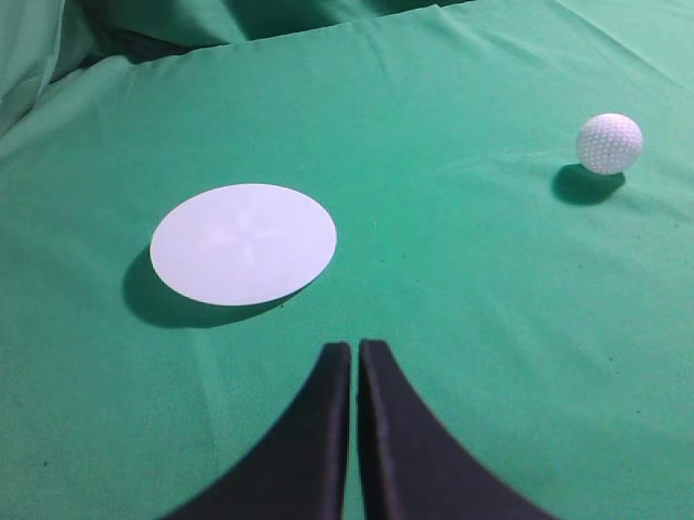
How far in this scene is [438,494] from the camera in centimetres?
6.5

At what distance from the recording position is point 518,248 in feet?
1.056

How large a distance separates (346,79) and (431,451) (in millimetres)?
510

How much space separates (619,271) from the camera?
29.8cm

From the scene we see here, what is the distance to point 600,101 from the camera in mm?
443

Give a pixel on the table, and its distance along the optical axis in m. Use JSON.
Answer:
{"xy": [455, 271], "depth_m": 0.314}

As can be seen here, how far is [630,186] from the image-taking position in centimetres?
35.2

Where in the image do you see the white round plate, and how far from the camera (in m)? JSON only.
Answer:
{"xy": [244, 244], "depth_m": 0.349}

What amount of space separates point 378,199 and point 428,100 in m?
0.156

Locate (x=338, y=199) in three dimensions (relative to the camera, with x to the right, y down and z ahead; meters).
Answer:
(-0.006, -0.031, 0.385)

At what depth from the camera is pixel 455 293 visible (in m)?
0.301

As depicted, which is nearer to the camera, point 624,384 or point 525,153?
point 624,384

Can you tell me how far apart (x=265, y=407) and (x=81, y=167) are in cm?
31.8

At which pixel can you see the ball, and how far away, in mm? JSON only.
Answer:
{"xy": [609, 141], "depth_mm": 341}

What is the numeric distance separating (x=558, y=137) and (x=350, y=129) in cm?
16.8

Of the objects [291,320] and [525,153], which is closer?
[291,320]

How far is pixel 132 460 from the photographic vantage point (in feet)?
0.810

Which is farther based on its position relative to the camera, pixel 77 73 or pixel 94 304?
pixel 77 73

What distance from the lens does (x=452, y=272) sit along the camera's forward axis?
31.4 centimetres

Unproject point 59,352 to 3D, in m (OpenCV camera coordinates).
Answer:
(-0.162, 0.062, 0.303)
